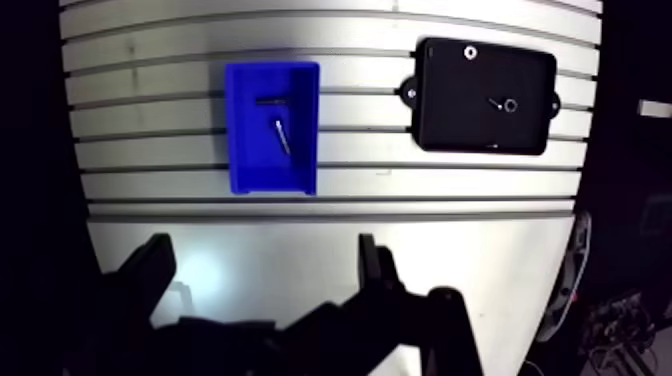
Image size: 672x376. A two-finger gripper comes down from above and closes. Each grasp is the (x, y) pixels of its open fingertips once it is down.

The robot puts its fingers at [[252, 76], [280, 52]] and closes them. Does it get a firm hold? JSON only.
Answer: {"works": false, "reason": "slips"}

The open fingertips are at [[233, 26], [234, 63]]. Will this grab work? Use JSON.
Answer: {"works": false, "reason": "finger_hits_object"}

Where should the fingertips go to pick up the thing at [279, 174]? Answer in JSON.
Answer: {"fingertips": [[224, 130], [248, 130]]}

